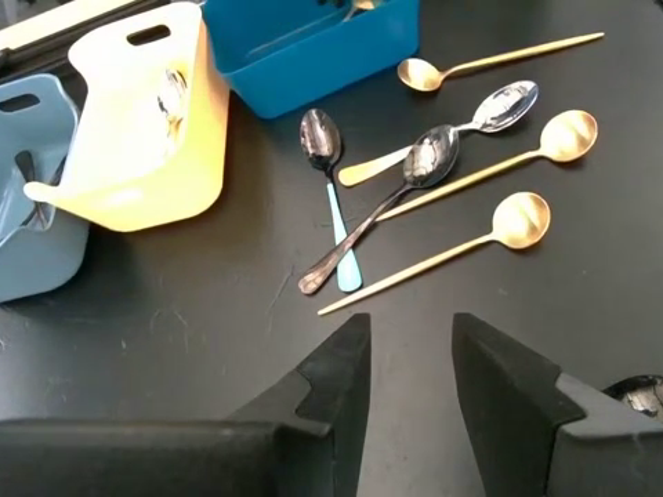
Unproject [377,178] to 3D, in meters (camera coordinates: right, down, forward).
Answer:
(0.039, -0.057, 0.365)

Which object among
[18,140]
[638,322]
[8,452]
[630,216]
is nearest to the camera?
[8,452]

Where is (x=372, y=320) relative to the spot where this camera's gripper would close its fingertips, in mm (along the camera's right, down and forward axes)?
(10, 31, 204)

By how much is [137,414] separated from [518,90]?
0.379 meters

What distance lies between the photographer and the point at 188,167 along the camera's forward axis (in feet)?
1.188

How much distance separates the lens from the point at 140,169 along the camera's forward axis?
45.0 centimetres

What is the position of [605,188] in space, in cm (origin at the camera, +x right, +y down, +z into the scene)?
(19.4, -4.3, 30.0)

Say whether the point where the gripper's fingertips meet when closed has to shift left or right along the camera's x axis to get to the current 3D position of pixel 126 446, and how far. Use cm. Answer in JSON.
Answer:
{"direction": "left", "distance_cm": 3.5}

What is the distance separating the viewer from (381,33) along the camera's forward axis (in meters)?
0.383

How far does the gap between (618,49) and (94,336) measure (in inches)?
19.43

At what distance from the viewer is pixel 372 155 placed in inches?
14.87

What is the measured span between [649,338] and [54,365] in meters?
0.440

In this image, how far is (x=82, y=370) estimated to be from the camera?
0.373m

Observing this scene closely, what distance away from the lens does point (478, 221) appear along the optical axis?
1.049ft

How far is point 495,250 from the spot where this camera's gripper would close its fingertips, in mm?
221

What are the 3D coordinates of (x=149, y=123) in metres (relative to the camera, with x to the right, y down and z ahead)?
(-0.185, -0.128, 0.475)

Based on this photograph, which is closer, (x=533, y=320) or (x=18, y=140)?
(x=533, y=320)

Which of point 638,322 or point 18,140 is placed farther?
point 18,140

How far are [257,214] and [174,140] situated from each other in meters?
0.137

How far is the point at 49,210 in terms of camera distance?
1.378ft

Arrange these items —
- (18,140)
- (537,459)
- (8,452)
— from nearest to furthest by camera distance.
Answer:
(8,452)
(537,459)
(18,140)

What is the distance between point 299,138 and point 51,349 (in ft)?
0.910

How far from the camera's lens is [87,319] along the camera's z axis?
1.295ft

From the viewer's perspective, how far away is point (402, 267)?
0.323m

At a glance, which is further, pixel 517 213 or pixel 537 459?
pixel 517 213

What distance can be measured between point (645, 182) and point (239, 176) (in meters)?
0.326

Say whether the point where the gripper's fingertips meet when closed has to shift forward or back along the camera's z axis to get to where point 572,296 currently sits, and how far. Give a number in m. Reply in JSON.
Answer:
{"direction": "forward", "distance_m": 0.168}
